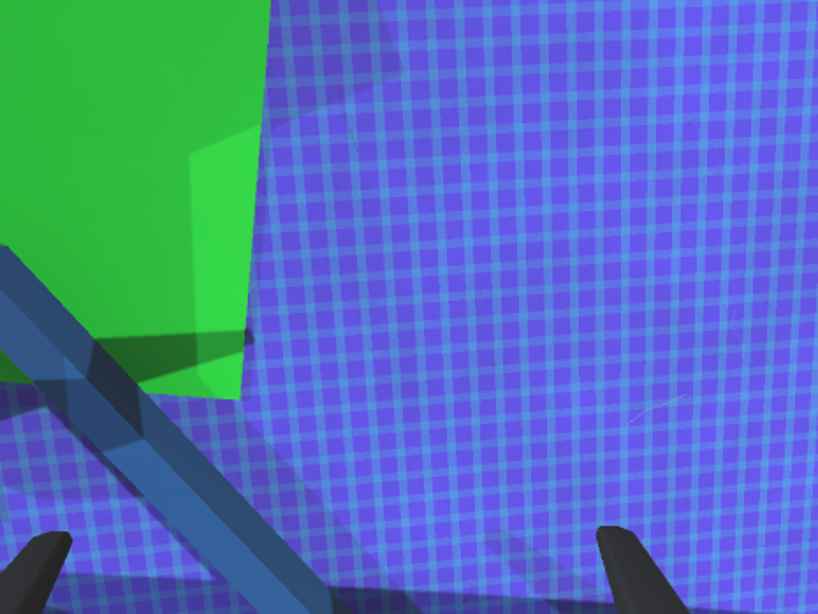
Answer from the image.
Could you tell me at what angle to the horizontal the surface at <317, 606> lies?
about 89 deg

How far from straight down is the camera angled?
about 13 deg

